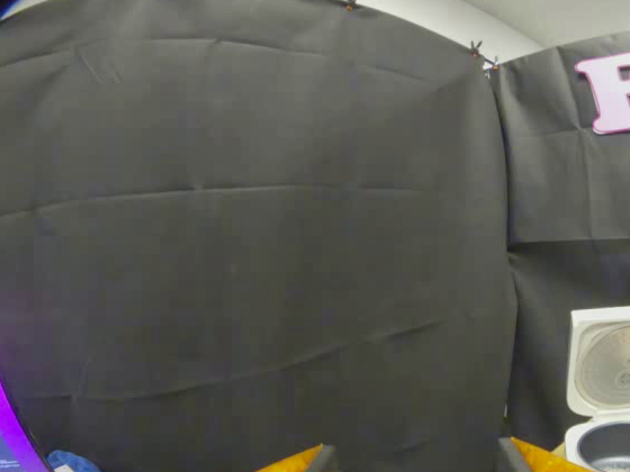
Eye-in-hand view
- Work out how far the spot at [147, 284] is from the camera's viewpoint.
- 686 millimeters.
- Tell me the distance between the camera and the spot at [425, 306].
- 960 millimeters.
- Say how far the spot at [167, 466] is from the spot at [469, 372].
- 949 millimeters.
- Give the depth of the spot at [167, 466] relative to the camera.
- 615 millimeters.
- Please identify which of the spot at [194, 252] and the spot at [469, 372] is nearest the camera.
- The spot at [194, 252].
